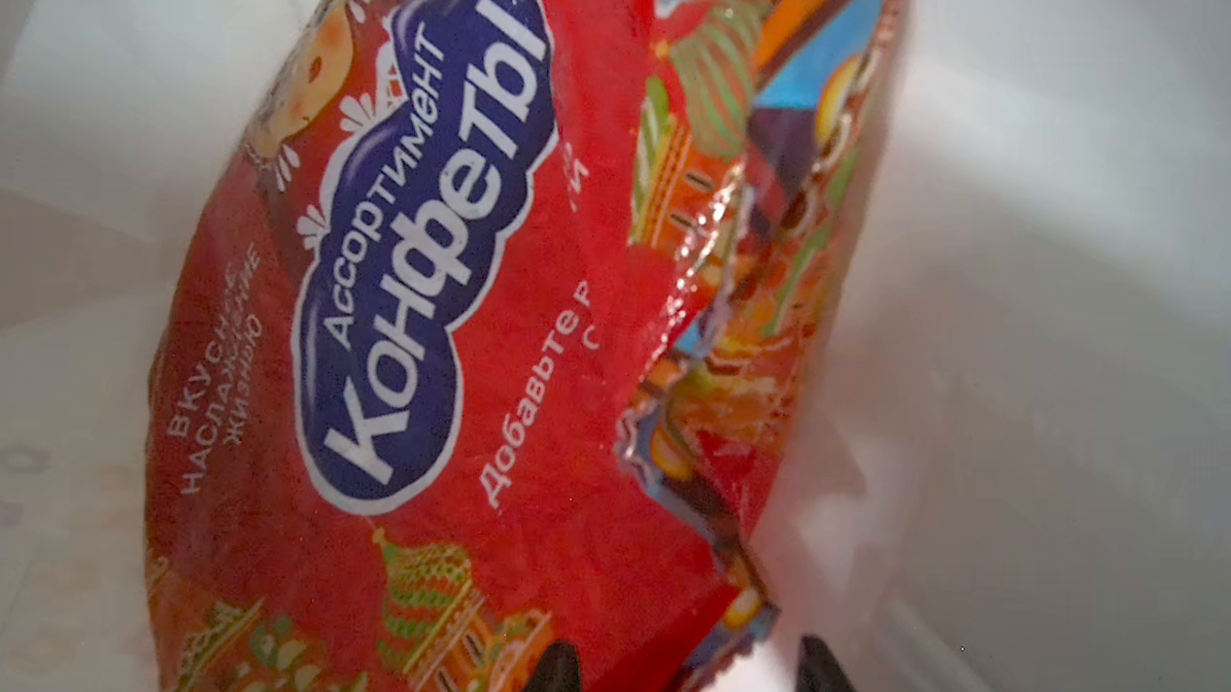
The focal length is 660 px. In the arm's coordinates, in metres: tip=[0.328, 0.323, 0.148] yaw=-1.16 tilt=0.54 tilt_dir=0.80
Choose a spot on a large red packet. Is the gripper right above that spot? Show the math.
Large red packet: at (515, 269)
Where the gripper would land: (671, 672)
Offset right in the image: about -0.035 m
Offset up in the image: about 0.057 m
Image right, in the arm's axes = (cos(yaw), sin(yaw)) = (cos(-1.16), sin(-1.16)) = (0.399, -0.917)
Image up, in the arm's axes = (-sin(yaw), cos(yaw)) = (0.917, 0.399)
Move = offset right * image right + offset up * image up = -0.035 * (0.399, -0.917) + 0.057 * (0.917, 0.399) = (0.038, 0.055) m
Goal = tip + move = (0.328, 0.323) + (0.038, 0.055) = (0.366, 0.378) m
Distance to move = sqrt(0.038^2 + 0.055^2) = 0.067 m
Lined up (within 0.02 m)? 0.067 >= 0.02, so no
